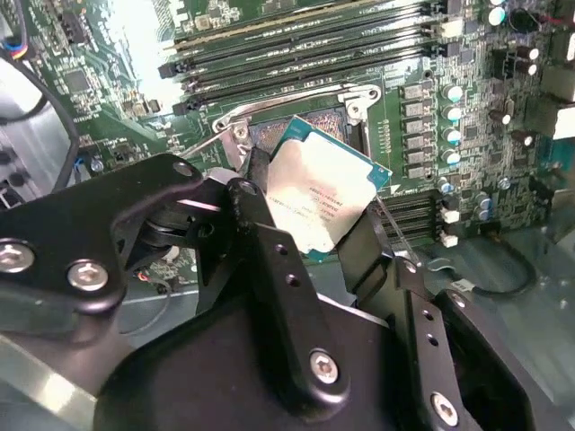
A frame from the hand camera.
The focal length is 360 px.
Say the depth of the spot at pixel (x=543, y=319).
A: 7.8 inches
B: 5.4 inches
A
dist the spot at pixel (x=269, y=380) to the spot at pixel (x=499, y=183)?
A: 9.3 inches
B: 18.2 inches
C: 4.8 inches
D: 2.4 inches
A
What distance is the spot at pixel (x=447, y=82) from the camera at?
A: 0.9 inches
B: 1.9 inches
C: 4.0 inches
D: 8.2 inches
D
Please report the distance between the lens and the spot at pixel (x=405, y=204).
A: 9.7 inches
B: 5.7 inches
A
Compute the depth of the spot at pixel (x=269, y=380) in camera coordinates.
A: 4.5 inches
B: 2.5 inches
B
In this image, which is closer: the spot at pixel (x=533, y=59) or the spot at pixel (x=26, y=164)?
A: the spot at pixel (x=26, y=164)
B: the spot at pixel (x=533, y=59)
B
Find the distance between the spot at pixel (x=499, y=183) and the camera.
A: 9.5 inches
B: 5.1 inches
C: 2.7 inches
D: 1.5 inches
A
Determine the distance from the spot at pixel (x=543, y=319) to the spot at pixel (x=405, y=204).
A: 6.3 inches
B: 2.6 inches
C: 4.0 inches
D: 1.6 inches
C
